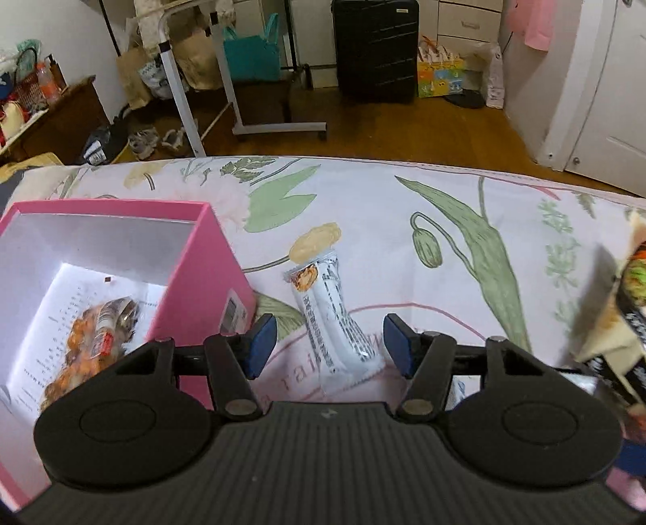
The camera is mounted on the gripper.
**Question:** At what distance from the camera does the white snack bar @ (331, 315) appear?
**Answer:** The white snack bar @ (331, 315) sits about 0.190m away.

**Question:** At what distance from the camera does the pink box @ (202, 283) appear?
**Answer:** The pink box @ (202, 283) sits about 0.141m away.

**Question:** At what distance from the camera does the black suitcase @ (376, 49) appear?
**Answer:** The black suitcase @ (376, 49) sits about 1.050m away.

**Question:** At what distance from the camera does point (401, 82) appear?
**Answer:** Point (401, 82) sits about 1.179m away.

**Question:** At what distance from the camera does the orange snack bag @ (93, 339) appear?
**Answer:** The orange snack bag @ (93, 339) sits about 0.182m away.

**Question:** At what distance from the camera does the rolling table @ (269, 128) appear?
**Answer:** The rolling table @ (269, 128) sits about 1.112m away.

